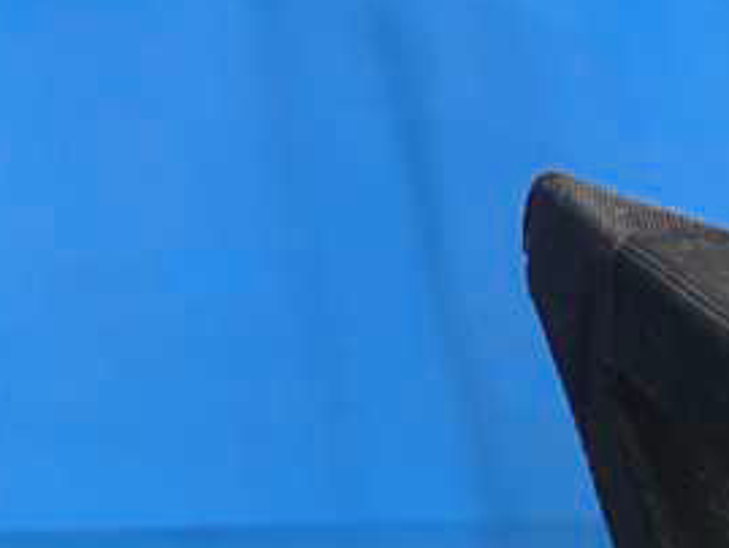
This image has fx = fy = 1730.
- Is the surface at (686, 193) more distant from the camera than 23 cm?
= yes
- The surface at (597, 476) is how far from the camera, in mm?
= 149
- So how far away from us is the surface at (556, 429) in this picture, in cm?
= 48.1
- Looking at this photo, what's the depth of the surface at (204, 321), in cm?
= 48.6
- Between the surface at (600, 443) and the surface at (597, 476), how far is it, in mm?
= 3
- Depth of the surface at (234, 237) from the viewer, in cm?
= 50.7
